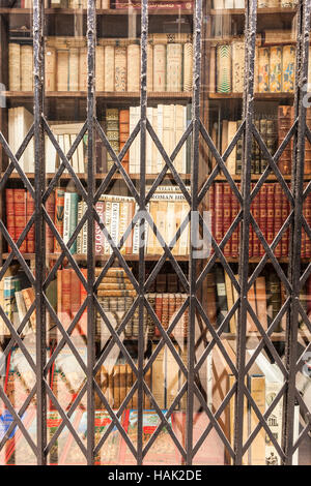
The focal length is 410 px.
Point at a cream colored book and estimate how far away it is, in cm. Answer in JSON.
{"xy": [233, 152], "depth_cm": 142.0}
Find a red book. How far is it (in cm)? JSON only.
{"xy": [257, 220], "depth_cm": 142.2}
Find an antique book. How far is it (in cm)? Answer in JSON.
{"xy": [120, 68], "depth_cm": 141.1}
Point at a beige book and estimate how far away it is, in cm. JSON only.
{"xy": [159, 377], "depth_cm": 145.7}
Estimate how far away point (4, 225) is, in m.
1.438
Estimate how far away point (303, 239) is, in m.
1.429
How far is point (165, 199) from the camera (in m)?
1.411
